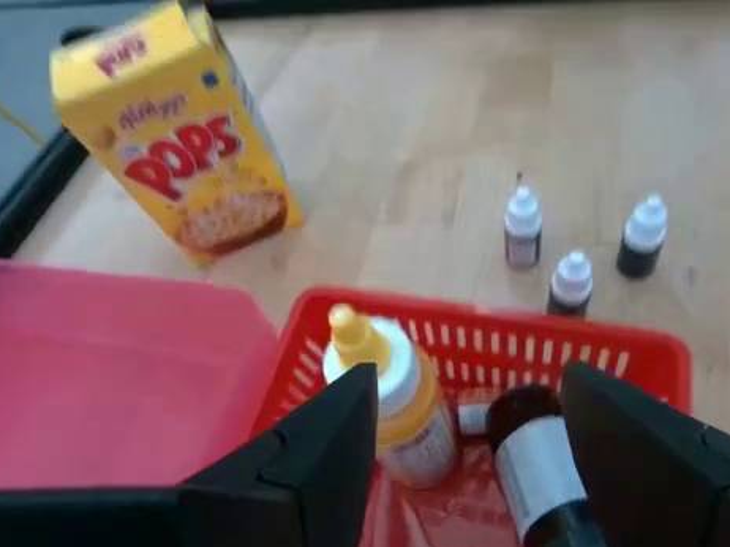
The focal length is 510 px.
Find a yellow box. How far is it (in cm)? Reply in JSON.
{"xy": [154, 103], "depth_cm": 22.6}
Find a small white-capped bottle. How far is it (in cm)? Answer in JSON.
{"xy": [645, 230], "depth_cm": 22.6}
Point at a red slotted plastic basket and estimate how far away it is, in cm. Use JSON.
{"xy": [441, 527], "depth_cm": 20.6}
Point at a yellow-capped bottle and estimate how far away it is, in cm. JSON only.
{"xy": [417, 440], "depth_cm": 16.9}
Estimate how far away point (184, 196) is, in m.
0.267
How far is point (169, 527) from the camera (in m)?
0.036
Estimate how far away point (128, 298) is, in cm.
23.8
